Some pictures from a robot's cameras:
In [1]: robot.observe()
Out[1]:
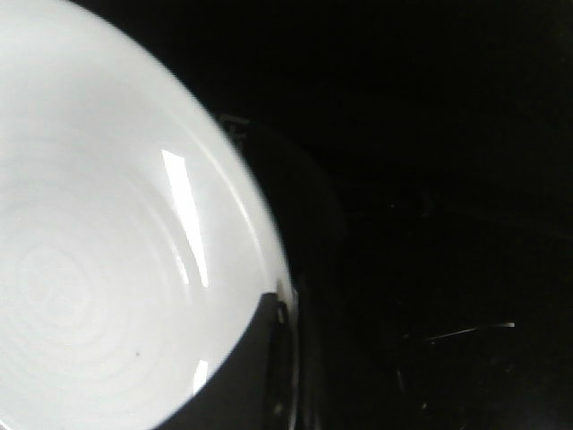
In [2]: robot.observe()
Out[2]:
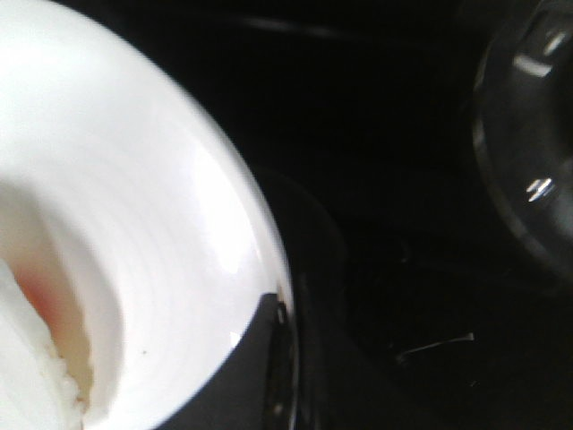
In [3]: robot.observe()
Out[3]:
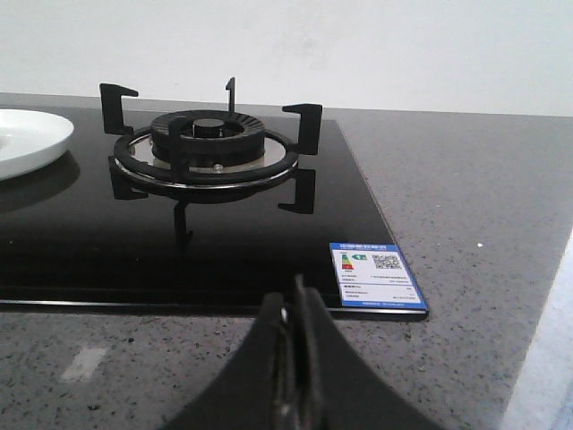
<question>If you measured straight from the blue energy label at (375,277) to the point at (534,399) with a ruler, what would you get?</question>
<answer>About 9.7 centimetres.</answer>
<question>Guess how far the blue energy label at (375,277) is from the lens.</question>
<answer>About 26.4 centimetres.</answer>
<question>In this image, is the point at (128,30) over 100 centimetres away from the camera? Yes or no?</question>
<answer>No.</answer>
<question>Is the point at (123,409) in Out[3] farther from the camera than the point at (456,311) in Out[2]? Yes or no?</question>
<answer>No.</answer>
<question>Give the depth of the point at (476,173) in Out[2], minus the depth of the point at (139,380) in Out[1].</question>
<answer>6.6 centimetres.</answer>
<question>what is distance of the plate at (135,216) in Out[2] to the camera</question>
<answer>About 13.2 centimetres.</answer>
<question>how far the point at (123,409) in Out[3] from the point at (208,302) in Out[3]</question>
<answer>About 6.9 centimetres.</answer>
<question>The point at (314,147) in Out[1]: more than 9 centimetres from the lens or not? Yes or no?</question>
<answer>Yes.</answer>
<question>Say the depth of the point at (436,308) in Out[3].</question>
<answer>About 25.2 centimetres.</answer>
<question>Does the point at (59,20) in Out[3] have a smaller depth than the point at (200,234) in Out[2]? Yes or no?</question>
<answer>No.</answer>
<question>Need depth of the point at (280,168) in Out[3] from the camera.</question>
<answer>About 40.4 centimetres.</answer>
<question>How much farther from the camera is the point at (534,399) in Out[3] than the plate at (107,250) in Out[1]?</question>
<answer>5.6 centimetres.</answer>
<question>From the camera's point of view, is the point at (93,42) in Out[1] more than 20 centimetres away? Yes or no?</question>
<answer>No.</answer>
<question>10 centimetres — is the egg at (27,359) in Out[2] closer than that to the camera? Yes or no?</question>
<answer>No.</answer>
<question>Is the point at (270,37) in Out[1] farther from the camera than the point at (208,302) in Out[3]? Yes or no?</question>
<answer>No.</answer>
